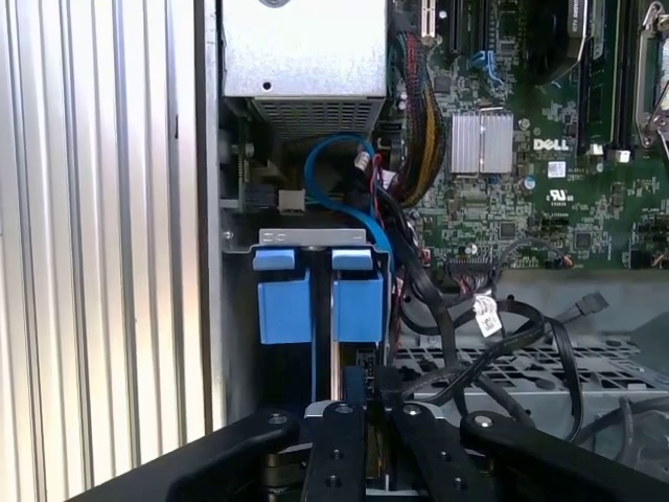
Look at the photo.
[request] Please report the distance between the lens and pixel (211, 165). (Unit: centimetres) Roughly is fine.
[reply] roughly 16 centimetres
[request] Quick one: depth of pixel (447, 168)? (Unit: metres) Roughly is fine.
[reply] roughly 0.30 metres
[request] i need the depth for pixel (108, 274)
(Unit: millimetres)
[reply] roughly 331 millimetres
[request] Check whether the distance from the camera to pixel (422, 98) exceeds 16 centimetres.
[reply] yes
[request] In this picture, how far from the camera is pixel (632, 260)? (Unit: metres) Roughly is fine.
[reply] roughly 0.31 metres
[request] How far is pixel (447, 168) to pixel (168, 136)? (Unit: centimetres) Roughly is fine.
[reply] roughly 22 centimetres
